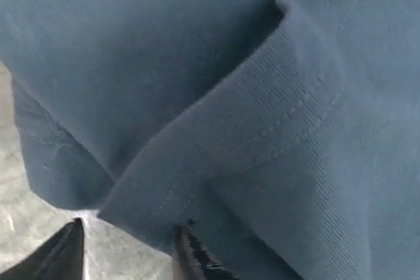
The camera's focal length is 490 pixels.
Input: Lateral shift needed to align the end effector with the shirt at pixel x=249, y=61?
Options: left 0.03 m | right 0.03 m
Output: right 0.03 m
